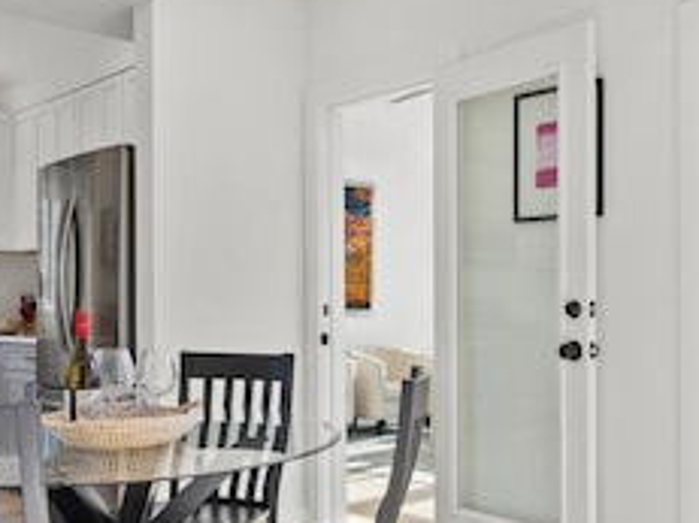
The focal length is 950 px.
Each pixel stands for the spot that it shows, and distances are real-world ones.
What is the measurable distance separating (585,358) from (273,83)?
7.21 ft

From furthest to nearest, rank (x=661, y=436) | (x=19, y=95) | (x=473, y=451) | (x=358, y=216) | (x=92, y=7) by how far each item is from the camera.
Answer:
(x=358, y=216), (x=19, y=95), (x=92, y=7), (x=473, y=451), (x=661, y=436)

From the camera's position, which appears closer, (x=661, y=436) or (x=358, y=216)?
(x=661, y=436)

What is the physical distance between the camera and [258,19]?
469 centimetres

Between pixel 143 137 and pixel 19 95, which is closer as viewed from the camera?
pixel 143 137

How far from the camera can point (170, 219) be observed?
14.3ft

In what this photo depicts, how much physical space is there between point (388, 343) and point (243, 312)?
4.07m

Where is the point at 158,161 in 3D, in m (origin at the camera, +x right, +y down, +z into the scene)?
(-0.83, -0.43, 4.32)

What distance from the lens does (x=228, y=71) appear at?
457 cm

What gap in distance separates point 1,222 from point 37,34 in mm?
1246

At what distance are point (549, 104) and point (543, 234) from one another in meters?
0.49

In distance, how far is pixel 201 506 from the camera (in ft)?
8.92

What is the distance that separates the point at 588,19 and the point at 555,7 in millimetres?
233

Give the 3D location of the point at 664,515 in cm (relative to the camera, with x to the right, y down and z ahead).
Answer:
(109, 88, 315)

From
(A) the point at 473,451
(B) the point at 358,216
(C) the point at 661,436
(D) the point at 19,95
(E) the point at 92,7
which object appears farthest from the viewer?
(B) the point at 358,216

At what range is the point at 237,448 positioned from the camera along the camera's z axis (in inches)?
108

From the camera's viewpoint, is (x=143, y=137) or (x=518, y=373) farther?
(x=143, y=137)

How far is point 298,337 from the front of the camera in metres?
4.67

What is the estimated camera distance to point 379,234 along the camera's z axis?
8.45 metres

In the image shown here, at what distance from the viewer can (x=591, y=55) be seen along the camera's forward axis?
10.9ft

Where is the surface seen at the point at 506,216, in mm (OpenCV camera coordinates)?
(630, -173, 3755)

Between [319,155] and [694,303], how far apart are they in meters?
2.16

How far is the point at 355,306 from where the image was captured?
8252 millimetres
